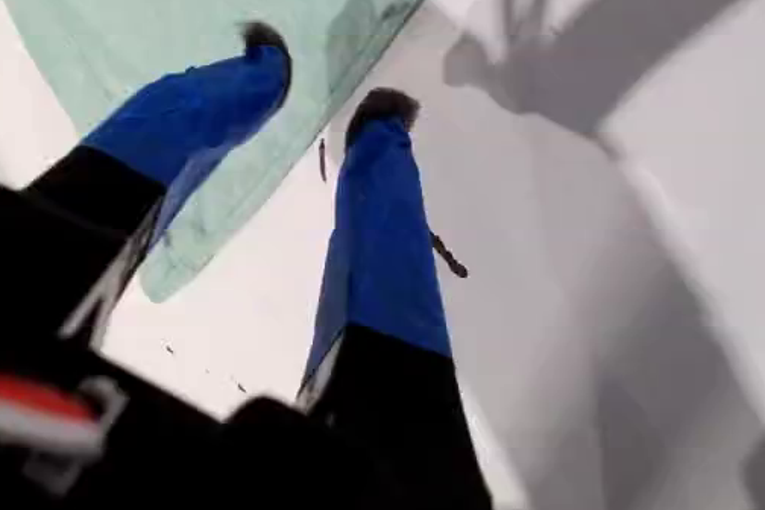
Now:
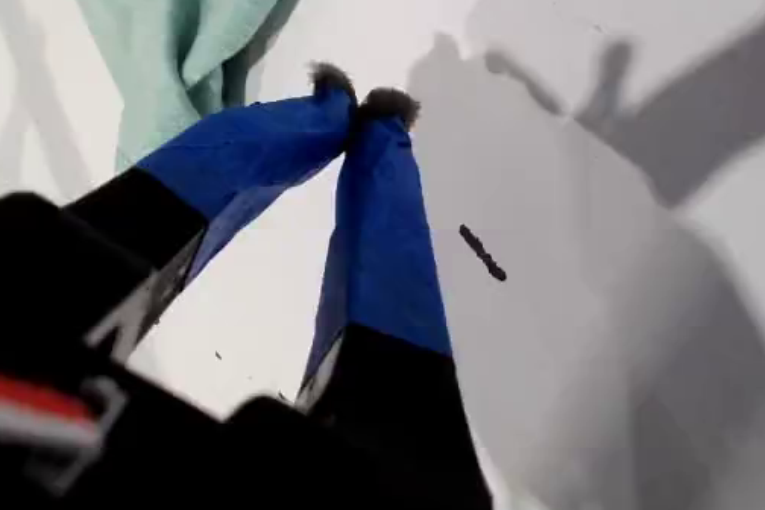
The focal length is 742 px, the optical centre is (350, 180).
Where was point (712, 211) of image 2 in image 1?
[668, 211]
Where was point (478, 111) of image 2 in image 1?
[432, 109]
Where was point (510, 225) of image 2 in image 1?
[470, 222]
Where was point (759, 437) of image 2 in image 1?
[716, 420]
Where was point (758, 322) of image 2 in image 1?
[713, 315]
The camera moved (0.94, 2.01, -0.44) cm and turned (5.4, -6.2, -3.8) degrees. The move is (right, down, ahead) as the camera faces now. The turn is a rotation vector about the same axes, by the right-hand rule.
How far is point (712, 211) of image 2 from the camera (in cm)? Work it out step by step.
Match in image 1: (668, 211)
Lens distortion: small
With the camera's turn undone = (668, 211) rotated by (-5.4, 6.2, 3.8) degrees = (767, 311)
Parallax in y = 311 − 211 = 100 px
Pixels from centre = 311 − 180 = 131 px
Depth = (focal length × move down − pixels from centre × move ahead) ÷ parallax = (742 × 2.01 − 131 × (-0.44)) ÷ 100 = (1491.42 − (-57.64)) ÷ 100 = 1549.06 ÷ 100 = 15.5 cm
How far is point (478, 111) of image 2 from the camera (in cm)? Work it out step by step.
Match in image 1: (432, 109)
Lens distortion: small
With the camera's turn undone = (432, 109) rotated by (-5.4, 6.2, 3.8) degrees = (516, 187)
Parallax in y = 187 − 111 = 76 px
Pixels from centre = 187 − 180 = 7 px
Depth = (focal length × move down − pixels from centre × move ahead) ÷ parallax = (742 × 2.01 − 7 × (-0.44)) ÷ 76 = (1491.42 − (-3.08)) ÷ 76 = 1494.5 ÷ 76 = 19.7 cm
